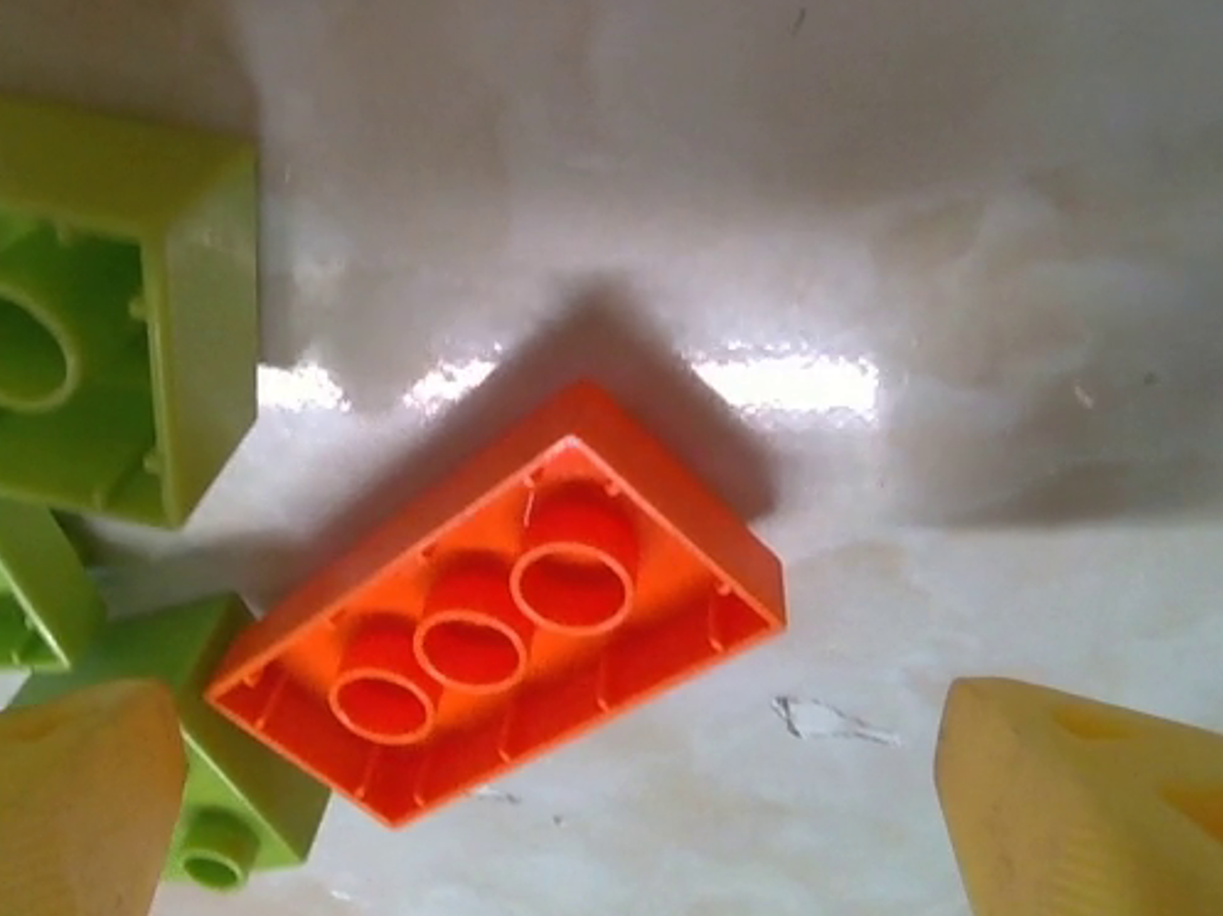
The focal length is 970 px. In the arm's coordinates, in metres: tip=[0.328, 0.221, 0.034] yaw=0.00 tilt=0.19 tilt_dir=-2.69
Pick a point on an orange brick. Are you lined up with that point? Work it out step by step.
Orange brick: at (503, 636)
Where the gripper would land: (579, 632)
Error right in the image ≈ -0.009 m
Error up in the image ≈ -0.006 m
Image right, in the arm's axes = (cos(yaw), sin(yaw)) = (cos(0.00), sin(0.00)) = (1.000, 0.000)
Image up, in the arm's axes = (-sin(yaw), cos(yaw)) = (0.000, 1.000)
Move = error right · image right + error up · image up = -0.009 · (1.000, 0.000) + (-0.006) · (0.000, 1.000) = (-0.009, -0.006) m
Target = tip + move = (0.328, 0.221) + (-0.009, -0.006) = (0.319, 0.215) m
Length of the move = √((-0.009)² + (-0.006)²) = 0.011 m
Lined up (within 0.02 m)? 0.011 < 0.02, so yes
